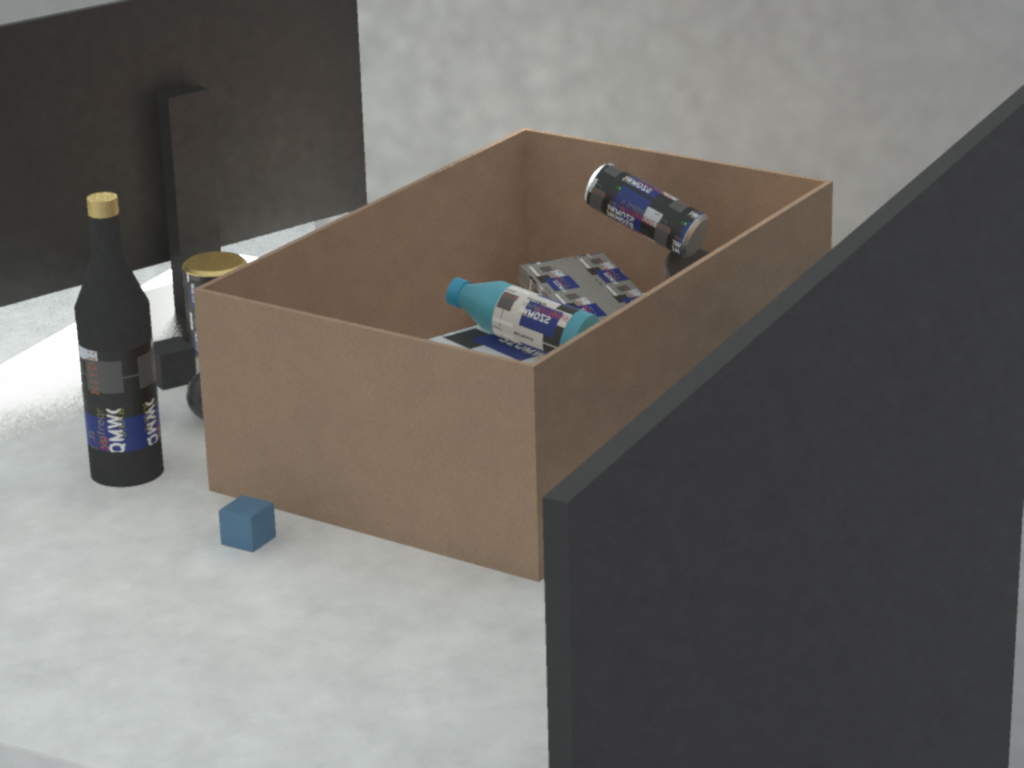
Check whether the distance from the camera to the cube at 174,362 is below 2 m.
No

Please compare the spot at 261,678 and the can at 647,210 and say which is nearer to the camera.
spot at 261,678

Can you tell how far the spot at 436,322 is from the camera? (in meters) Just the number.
2.95

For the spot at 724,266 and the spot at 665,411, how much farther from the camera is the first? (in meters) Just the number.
0.68

